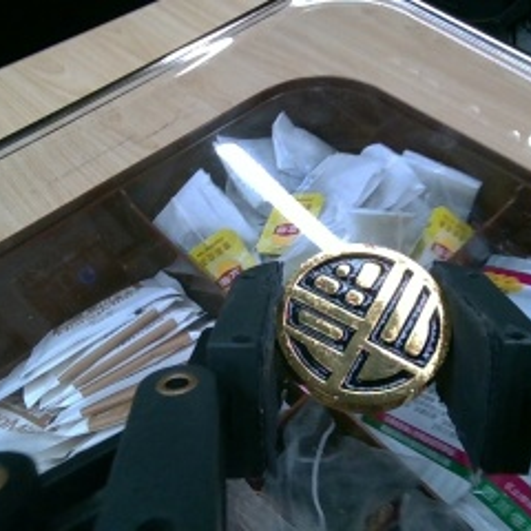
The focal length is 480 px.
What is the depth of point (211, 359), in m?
0.070
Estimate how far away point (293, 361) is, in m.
0.082
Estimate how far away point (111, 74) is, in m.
0.368
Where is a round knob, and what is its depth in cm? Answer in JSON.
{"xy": [361, 328], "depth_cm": 8.4}
